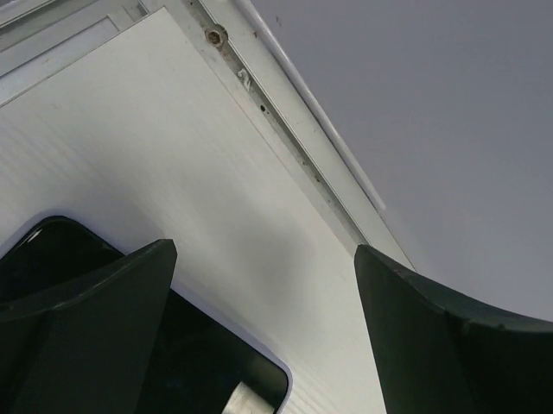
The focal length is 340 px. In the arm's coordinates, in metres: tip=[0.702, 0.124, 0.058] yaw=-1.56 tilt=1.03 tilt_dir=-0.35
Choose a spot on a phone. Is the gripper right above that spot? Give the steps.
Phone: pixel (204, 370)
Spot straight below the gripper: (237, 246)
Error right in the picture ≈ -0.016 m
Error up in the picture ≈ -0.060 m
Picture right, in the arm's axes = (cos(yaw), sin(yaw)) = (cos(-1.56), sin(-1.56)) = (0.011, -1.000)
Picture up, in the arm's axes = (-sin(yaw), cos(yaw)) = (1.000, 0.011)
Move = error right × picture right + error up × picture up = -0.016 × (0.011, -1.000) + (-0.060) × (1.000, 0.011) = (-0.060, 0.015) m
New position = tip + move = (0.702, 0.124) + (-0.060, 0.015) = (0.642, 0.139) m
Length of the move = √((-0.060)² + 0.015²) = 0.062 m
Lined up (within 0.02 m)? 0.062 ≥ 0.02, so no
